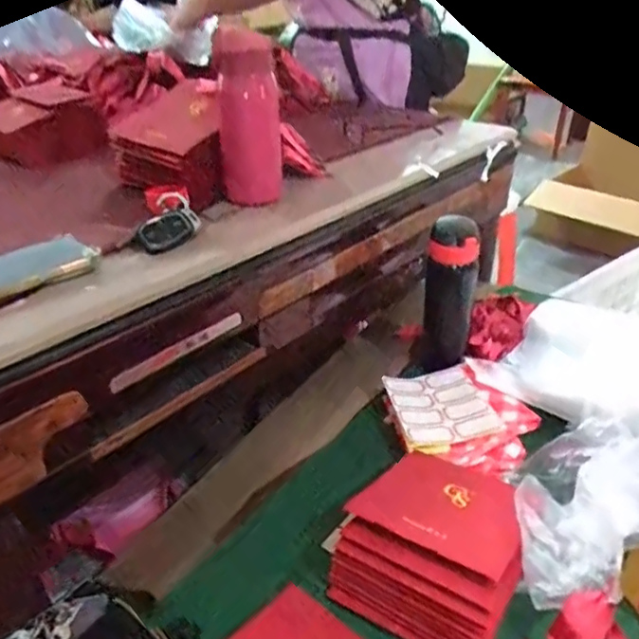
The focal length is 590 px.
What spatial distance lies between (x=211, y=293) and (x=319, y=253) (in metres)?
0.16

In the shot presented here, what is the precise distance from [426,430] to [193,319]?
29.5 centimetres

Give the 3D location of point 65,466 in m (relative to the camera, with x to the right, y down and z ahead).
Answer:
(-0.210, 0.122, 0.487)

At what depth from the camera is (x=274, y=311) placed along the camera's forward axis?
604mm

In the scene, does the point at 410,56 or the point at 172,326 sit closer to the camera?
the point at 172,326

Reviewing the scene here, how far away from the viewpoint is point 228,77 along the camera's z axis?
0.60 metres

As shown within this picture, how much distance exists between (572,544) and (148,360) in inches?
15.44

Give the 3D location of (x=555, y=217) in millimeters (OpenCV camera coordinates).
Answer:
(834, -361, 2078)

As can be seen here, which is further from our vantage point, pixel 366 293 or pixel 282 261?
pixel 366 293

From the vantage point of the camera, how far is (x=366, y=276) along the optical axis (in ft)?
2.38

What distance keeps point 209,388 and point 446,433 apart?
26.8 centimetres

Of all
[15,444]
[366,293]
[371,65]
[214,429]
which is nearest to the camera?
[15,444]

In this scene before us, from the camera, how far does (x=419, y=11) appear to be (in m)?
1.07

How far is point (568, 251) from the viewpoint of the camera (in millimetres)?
2109

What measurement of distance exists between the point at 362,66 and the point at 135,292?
29.71 inches

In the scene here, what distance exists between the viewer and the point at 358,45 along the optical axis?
3.455 feet

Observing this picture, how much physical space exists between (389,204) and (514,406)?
282 mm

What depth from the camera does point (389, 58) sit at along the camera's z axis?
3.497 ft

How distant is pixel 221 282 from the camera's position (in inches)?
21.53

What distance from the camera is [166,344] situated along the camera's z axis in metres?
0.52

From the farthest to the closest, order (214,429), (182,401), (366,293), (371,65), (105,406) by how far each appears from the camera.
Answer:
(371,65)
(366,293)
(214,429)
(182,401)
(105,406)

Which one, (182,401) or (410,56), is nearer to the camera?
(182,401)

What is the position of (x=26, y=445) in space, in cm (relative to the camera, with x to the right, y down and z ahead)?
(-22.3, 9.5, 44.5)
